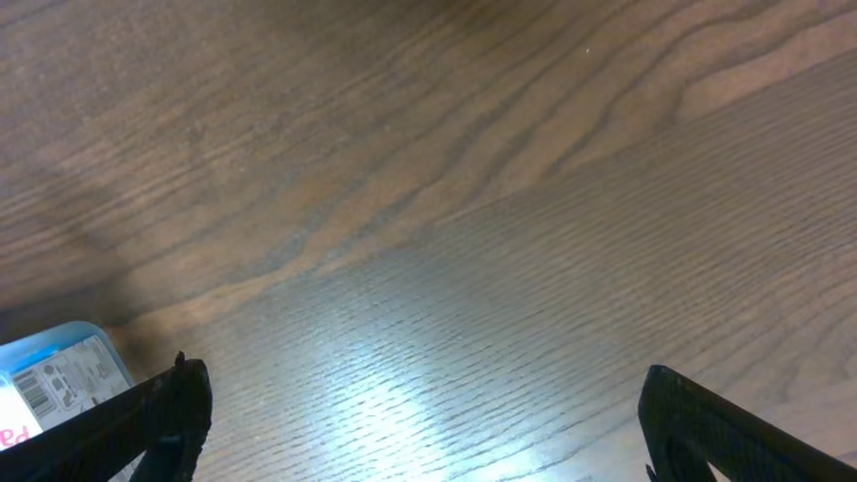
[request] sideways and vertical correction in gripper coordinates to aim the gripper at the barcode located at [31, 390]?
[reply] Move the gripper 188 mm to the left and 80 mm down.
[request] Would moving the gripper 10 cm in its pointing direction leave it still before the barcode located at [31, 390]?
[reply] No
